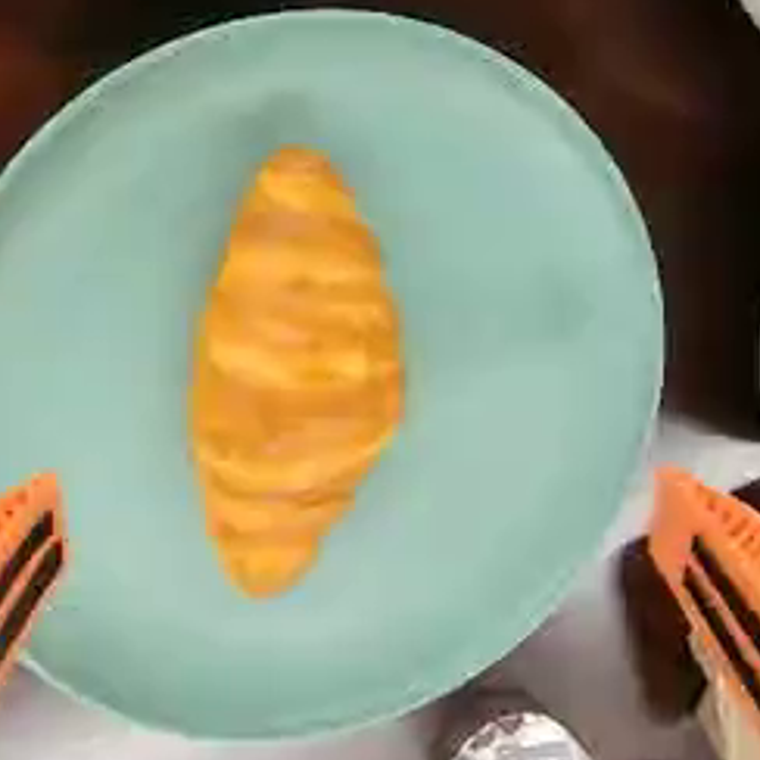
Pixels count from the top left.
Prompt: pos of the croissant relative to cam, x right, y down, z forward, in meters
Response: [-0.019, 0.009, 0.217]

